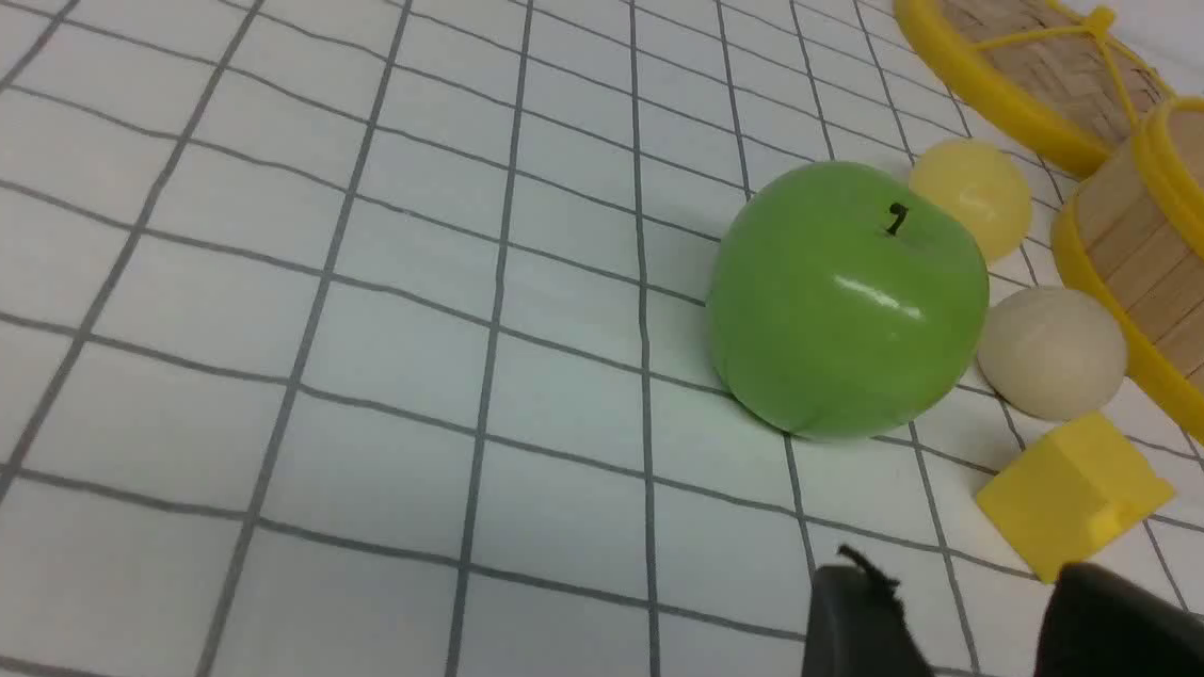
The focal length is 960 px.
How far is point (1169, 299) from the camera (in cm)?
38.7
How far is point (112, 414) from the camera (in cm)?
22.0
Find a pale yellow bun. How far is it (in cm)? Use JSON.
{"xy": [972, 195], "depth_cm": 38.2}
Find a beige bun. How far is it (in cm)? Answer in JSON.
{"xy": [1053, 352], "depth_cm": 33.7}
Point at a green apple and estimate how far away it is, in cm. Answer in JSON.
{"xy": [846, 299], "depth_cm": 25.1}
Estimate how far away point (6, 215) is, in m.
0.24
